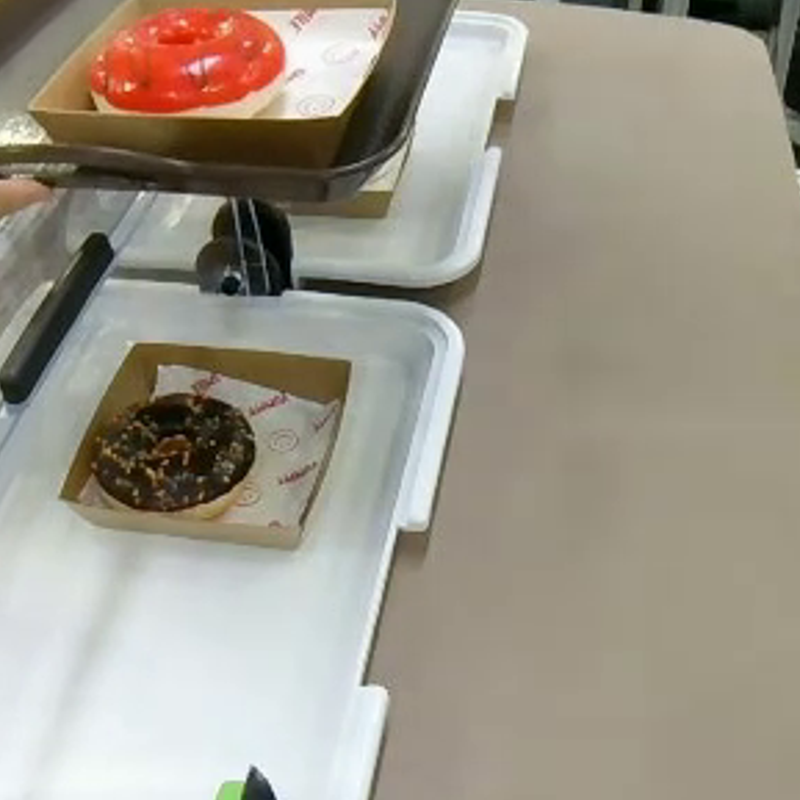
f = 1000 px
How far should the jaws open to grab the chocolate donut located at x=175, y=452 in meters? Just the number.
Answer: 0.091
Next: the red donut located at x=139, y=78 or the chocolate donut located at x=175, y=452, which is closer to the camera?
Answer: red donut
